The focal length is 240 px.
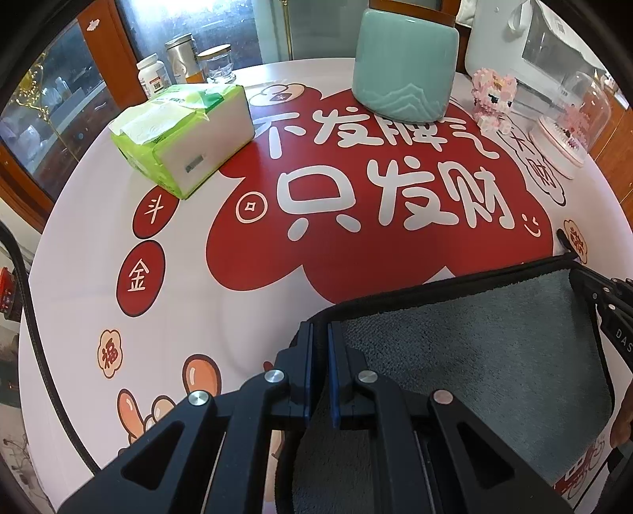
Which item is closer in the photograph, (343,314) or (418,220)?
(343,314)

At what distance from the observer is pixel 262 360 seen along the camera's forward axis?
0.435ft

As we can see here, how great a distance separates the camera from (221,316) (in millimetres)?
144

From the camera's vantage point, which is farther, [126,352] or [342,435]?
[126,352]

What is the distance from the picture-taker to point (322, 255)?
15.8cm

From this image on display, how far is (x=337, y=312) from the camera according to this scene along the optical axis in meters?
0.131

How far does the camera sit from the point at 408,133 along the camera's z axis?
21.1 cm

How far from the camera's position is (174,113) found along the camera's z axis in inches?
5.71

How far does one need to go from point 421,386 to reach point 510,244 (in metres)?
0.143

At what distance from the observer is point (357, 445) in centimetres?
9.8

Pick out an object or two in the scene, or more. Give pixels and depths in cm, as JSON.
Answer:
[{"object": "green tissue pack", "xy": [186, 135], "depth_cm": 14.7}, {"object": "grey towel", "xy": [475, 356], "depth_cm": 11.3}]

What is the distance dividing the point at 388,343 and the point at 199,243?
146 millimetres

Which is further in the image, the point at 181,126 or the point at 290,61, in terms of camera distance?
the point at 290,61

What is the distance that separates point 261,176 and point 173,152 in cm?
7.7

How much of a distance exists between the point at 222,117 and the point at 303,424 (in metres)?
0.212

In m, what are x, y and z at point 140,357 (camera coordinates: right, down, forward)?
(-0.125, 0.064, 0.133)

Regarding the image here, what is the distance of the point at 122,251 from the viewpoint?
170 millimetres

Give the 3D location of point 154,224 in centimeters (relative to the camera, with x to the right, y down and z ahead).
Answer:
(-14.1, -3.8, 17.9)
